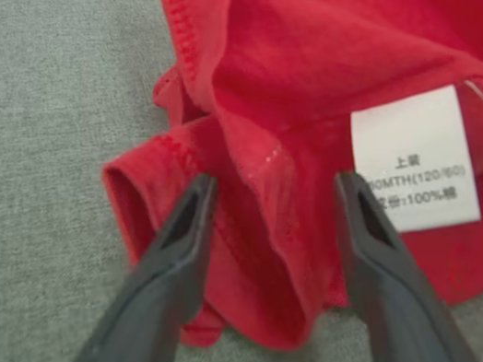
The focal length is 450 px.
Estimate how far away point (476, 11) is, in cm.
14.8
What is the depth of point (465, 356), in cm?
6.3
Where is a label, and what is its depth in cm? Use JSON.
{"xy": [410, 148], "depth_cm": 10.6}
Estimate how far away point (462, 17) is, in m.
0.149
